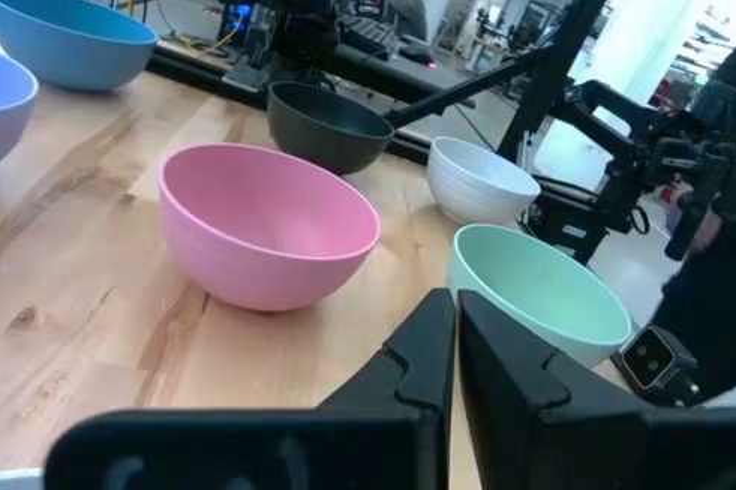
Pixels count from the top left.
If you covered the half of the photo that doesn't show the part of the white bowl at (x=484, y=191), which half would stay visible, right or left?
Right.
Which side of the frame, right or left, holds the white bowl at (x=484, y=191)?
Right.
